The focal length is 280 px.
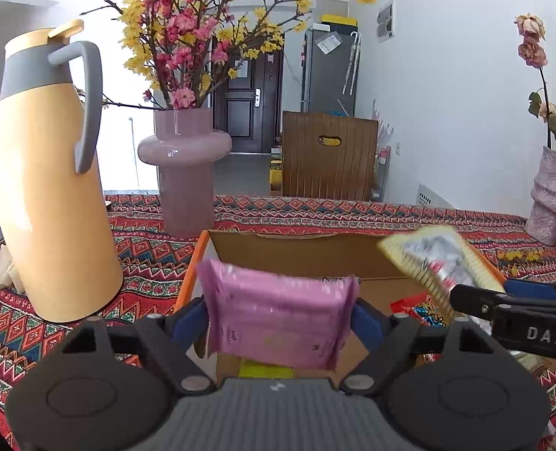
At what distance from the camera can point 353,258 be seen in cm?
33.0

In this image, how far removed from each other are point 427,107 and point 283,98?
3.374 metres

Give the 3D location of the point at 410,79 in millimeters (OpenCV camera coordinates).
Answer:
(857, -953, 1496)

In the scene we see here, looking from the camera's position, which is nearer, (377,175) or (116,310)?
(116,310)

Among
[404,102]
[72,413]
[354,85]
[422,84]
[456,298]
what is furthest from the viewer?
[354,85]

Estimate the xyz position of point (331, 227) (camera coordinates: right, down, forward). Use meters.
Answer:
(0.095, 0.003, 0.497)

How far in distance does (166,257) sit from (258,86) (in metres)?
4.544

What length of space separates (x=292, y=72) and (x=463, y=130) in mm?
3632

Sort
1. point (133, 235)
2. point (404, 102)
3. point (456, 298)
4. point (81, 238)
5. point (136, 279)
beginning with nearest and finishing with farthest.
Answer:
1. point (456, 298)
2. point (81, 238)
3. point (136, 279)
4. point (133, 235)
5. point (404, 102)

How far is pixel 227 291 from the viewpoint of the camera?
0.438 feet

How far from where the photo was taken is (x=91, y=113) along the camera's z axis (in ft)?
0.605

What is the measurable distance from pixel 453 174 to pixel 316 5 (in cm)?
355.7

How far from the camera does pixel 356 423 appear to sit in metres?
0.045

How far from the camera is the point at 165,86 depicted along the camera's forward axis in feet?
1.086

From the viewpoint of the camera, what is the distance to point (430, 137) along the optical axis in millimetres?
1346

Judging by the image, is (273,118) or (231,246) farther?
(273,118)

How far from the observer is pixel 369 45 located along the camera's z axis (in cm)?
216.4

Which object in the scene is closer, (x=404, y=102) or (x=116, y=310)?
(x=116, y=310)

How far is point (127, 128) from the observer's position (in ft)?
7.754

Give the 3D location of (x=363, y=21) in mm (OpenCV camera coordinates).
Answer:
(881, -2117, 2221)

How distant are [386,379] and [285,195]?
3.640 ft

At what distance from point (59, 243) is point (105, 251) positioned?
0.066 metres

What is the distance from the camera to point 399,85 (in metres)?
1.672
